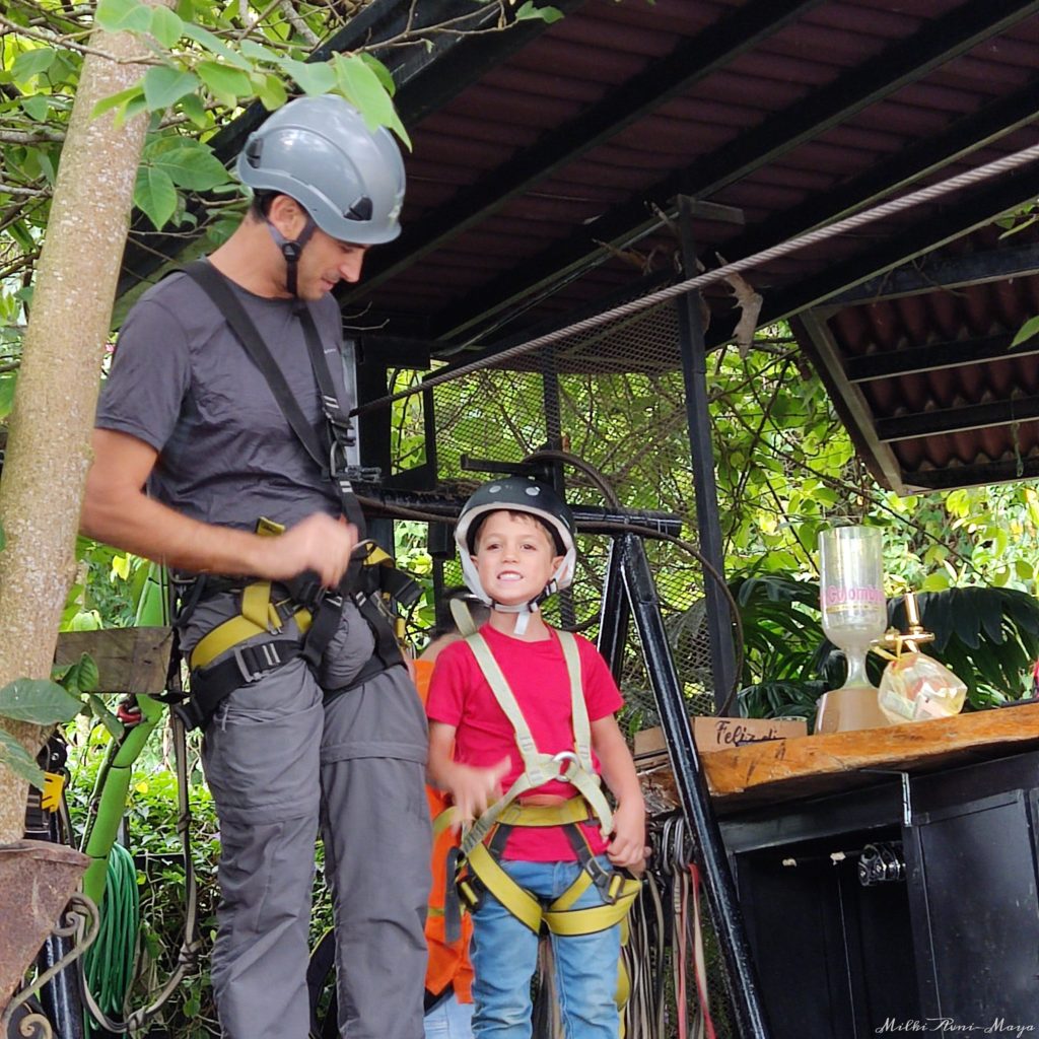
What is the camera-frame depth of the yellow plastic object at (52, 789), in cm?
335.4
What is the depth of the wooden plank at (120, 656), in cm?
343.8
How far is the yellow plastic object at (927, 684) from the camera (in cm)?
401.6
